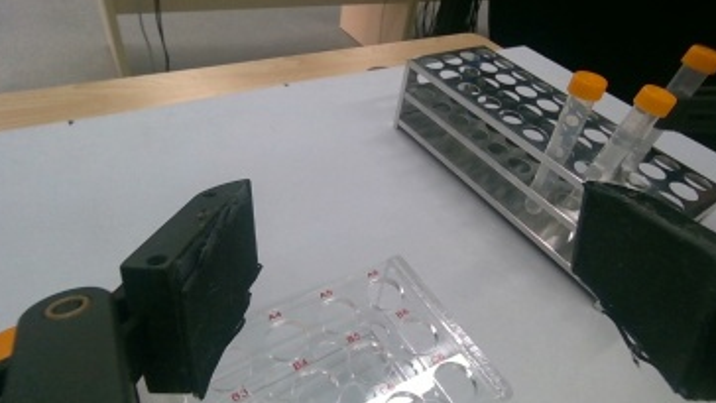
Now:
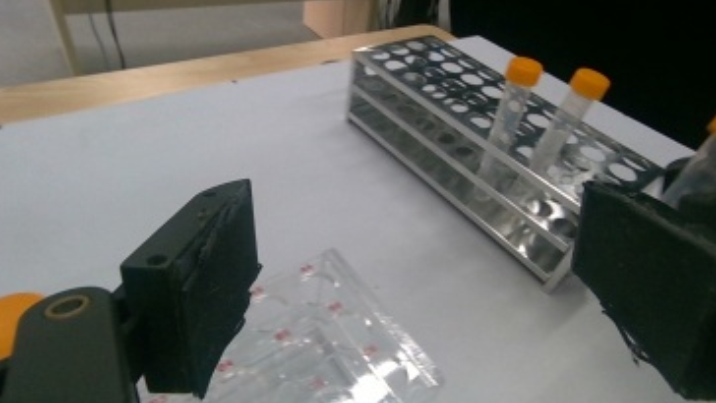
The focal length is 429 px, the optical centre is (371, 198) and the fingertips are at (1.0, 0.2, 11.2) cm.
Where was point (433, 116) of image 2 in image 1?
[486, 127]
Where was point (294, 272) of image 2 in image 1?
[361, 277]
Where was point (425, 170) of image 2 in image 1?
[474, 178]
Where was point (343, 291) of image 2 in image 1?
[409, 298]
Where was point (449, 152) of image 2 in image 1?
[501, 162]
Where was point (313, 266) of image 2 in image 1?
[379, 272]
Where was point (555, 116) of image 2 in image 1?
[614, 133]
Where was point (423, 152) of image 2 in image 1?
[472, 160]
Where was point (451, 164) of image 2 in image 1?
[502, 174]
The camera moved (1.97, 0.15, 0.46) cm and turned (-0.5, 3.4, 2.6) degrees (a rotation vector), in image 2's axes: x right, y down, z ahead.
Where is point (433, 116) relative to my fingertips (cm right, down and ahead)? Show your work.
Same point in image 1: (486, 127)
Lens distortion: small
With the camera's turn undone = (486, 127) rotated by (0.5, -3.4, -2.6) degrees = (456, 120)
Disparity in x = 456 − 433 = 23 px
Pixels from centre = 456 − 371 = 85 px
Depth = (focal length × move right − pixels from centre × move ahead) / disparity = (429 × 1.97 − 85 × 0.46) / 23 = (845.13 − 39.1) / 23 = 806.03 / 23 = 35.0 cm
Right of the camera = (x − centre x) × depth / focal length = (433 − 371) × 35.0 / 429 = 5.1 cm
Down from the camera = (y − centre y) × depth / focal length = (116 − 198) × 35.0 / 429 = -6.7 cm
From the fingertips = (right, down, depth) − fingertips = (5.1, -6.7, 35.0) − (1.0, 0.2, 11.2) = (4.1, -6.9, 23.8) cm
Between the fingers? no
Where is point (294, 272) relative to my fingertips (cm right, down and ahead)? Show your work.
Same point in image 1: (361, 277)
Lens distortion: small
With the camera's turn undone = (361, 277) rotated by (0.5, -3.4, -2.6) degrees = (339, 274)
Disparity in x = 339 − 294 = 45 px
Pixels from centre = 339 − 371 = -32 px
Depth = (focal length × move right − pixels from centre × move ahead) / disparity = (429 × 1.97 − (-32) × 0.46) / 45 = (845.13 − (-14.72)) / 45 = 859.85 / 45 = 19.1 cm
Right of the camera = (x − centre x) × depth / focal length = (294 − 371) × 19.1 / 429 = -3.4 cm
Down from the camera = (y − centre y) × depth / focal length = (272 − 198) × 19.1 / 429 = 3.3 cm
From the fingertips = (right, down, depth) − fingertips = (-3.4, 3.3, 19.1) − (1.0, 0.2, 11.2) = (-4.4, 3.1, 7.9) cm
Between the fingers? no
